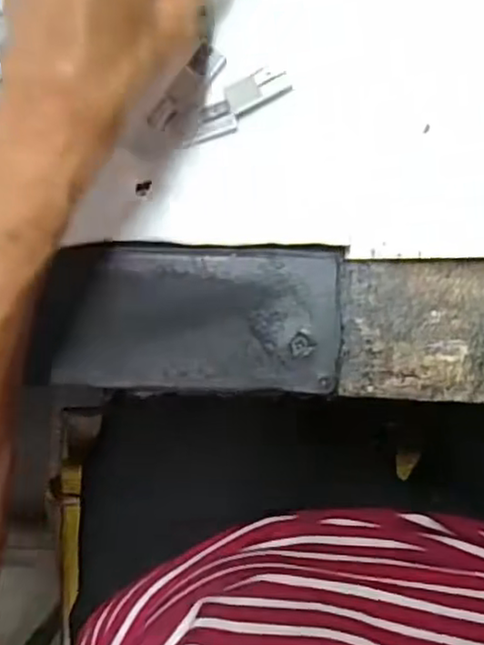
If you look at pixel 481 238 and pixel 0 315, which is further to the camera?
pixel 481 238

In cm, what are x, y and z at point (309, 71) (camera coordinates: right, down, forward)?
(2.8, -10.5, 27.1)

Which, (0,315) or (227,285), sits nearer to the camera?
(0,315)

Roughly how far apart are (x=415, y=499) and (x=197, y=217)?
274mm

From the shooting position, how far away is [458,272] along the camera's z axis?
0.888ft

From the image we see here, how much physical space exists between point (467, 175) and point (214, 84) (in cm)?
10.9

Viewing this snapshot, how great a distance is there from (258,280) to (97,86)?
0.330 feet

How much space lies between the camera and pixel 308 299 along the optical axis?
10.37 inches

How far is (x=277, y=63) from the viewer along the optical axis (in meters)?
0.271

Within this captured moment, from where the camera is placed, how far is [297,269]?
26.3 cm

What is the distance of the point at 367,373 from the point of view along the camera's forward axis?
0.274 m

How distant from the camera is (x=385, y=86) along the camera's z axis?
10.57 inches

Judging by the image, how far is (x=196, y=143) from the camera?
27.4 centimetres

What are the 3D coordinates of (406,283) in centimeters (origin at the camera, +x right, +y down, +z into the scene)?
(6.7, -1.6, 27.2)

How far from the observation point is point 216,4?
0.900 ft

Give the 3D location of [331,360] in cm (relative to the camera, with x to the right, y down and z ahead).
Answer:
(3.5, 1.5, 26.5)

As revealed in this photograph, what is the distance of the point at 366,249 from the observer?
0.268 metres

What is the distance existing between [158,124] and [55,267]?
75 millimetres

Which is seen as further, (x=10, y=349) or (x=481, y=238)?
(x=481, y=238)

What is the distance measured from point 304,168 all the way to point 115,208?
80mm

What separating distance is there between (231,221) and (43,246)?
0.085 meters
